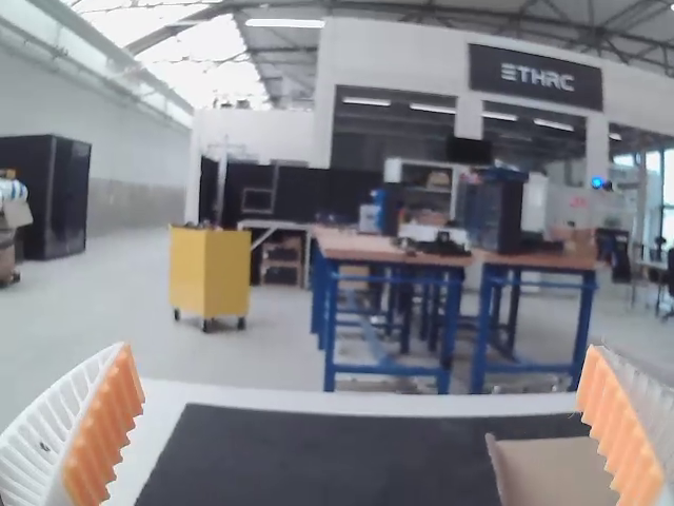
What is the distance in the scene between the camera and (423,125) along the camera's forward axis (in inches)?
311.66

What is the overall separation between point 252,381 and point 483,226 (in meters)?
1.779

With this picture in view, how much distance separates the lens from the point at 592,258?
3.406 metres

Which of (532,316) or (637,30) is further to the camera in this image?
(637,30)

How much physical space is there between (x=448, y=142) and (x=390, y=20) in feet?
6.831

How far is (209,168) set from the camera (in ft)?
26.296

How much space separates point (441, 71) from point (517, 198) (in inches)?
203.15

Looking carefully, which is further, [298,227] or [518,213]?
[298,227]

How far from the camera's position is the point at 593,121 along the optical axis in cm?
780.8

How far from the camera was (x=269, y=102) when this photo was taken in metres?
9.107

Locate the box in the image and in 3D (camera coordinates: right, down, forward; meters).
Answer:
[537, 468], at (0.156, 0.183, 0.470)

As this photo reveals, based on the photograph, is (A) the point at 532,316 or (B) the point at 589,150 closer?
(A) the point at 532,316

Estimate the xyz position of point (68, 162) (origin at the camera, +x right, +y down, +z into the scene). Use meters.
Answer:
(-4.157, -1.420, 7.117)

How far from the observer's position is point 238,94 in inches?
358.62

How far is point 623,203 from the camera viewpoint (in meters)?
8.018

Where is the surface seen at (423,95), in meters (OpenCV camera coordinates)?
(0.849, -2.358, 7.856)

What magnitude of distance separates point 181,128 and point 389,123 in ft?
12.788

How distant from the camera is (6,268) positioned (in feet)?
18.100
